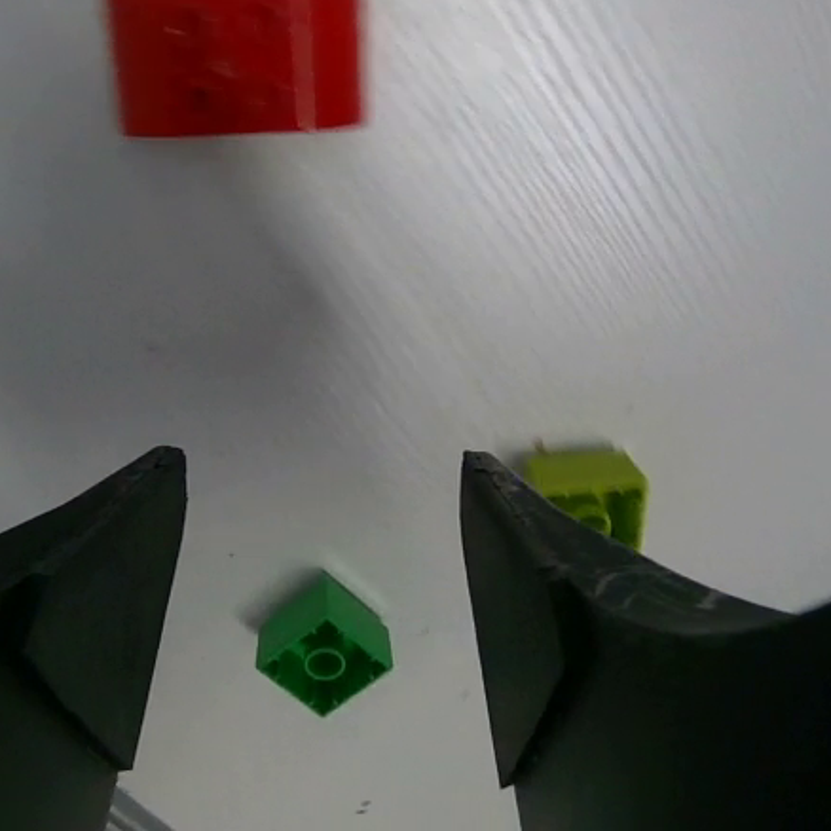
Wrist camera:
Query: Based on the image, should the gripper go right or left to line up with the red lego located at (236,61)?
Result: left
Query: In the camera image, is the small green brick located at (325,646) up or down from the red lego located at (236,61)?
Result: down
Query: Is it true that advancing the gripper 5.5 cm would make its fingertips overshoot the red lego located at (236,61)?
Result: no
